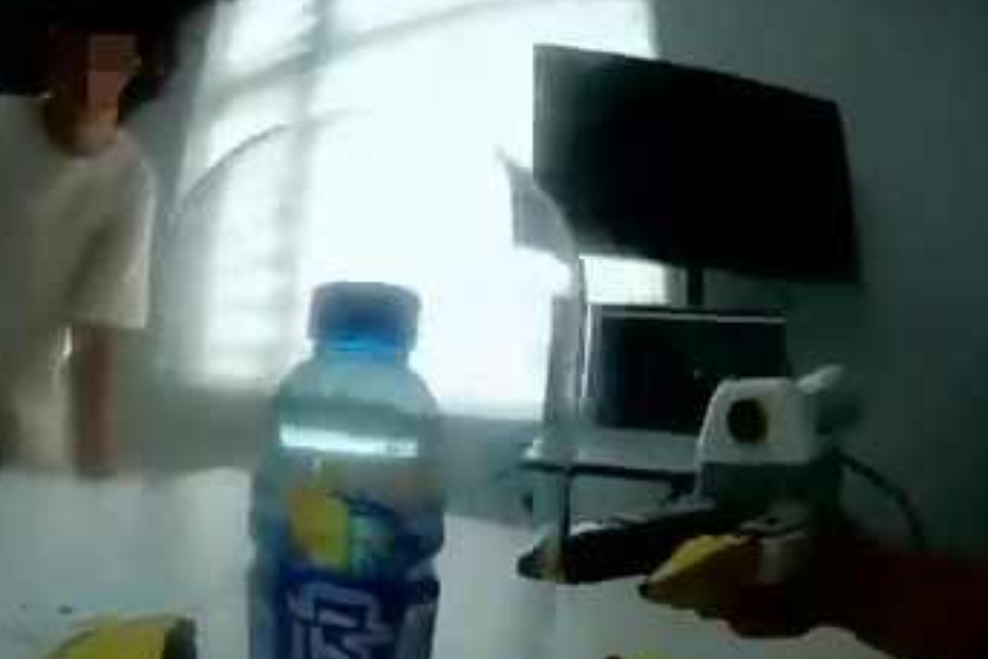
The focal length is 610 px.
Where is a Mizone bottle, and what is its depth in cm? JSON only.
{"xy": [344, 628], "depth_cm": 19.1}
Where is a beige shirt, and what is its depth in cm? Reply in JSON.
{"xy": [24, 271], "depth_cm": 90.9}
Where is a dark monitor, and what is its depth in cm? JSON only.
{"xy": [692, 162], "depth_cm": 92.6}
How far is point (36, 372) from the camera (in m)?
0.973
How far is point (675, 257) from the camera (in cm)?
92.9
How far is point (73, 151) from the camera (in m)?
0.931
